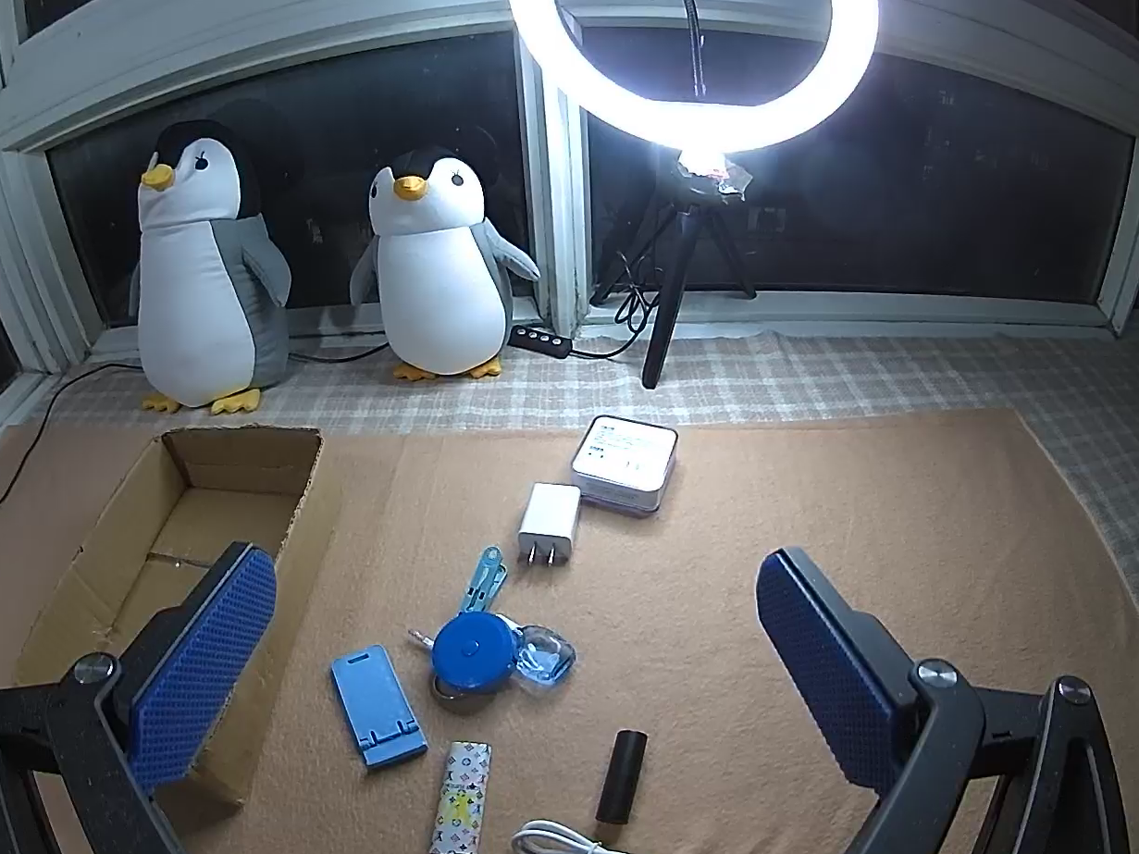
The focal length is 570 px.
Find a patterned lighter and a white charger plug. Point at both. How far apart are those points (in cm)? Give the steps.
Patterned lighter: at (463, 795), depth ≈ 23.3 cm
White charger plug: at (545, 540), depth ≈ 36.3 cm
Difference across the image ≈ 11.4 cm
Depth difference = 36.3 − 23.3 = 13.0 cm
Total distance = √(difference across the image² + depth difference²) = √(11.4² + 13.0²) = 17.3 cm
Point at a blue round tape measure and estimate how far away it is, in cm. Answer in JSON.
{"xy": [473, 657], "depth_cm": 29.1}
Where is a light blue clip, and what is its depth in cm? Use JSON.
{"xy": [489, 578], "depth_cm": 33.5}
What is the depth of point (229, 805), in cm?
22.7
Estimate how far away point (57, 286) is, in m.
0.61
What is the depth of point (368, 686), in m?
0.29
